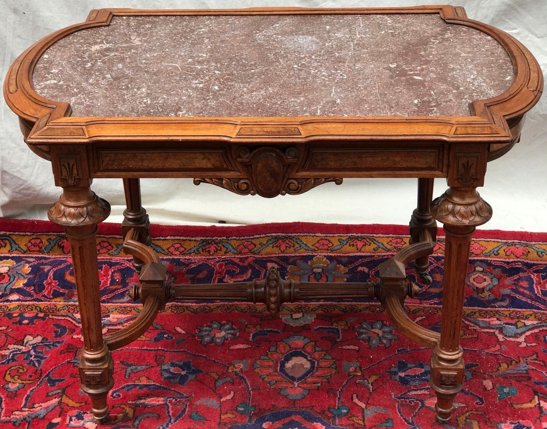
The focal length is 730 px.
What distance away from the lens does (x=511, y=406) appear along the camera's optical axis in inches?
79.4

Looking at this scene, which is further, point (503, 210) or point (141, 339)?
point (503, 210)

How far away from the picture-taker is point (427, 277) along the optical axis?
2.57 metres

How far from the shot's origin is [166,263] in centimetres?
271

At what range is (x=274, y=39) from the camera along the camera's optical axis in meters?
2.04

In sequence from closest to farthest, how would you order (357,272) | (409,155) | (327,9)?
(409,155) → (327,9) → (357,272)

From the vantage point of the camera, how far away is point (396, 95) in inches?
67.2

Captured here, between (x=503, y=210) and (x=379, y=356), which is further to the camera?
(x=503, y=210)

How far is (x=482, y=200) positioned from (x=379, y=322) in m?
0.77

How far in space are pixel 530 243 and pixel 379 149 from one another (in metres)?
1.34

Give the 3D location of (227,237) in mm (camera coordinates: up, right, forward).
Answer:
(-90, -178, 2816)

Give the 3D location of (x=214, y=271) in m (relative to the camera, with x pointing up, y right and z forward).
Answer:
(-0.21, -0.21, 2.66)

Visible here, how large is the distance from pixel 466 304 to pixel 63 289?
138 centimetres

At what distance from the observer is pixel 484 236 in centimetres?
278

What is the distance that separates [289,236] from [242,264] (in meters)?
0.23

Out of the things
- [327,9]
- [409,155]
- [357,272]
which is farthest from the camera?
[357,272]

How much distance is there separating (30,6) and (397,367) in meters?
1.91

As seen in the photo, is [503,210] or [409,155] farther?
[503,210]

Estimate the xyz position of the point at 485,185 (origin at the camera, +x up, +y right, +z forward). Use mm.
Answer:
(123, 916, 3160)

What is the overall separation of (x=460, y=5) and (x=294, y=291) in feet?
4.71

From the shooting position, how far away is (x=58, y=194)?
2.96 metres

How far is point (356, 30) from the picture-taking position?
6.86ft

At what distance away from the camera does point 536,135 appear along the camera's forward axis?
305 centimetres
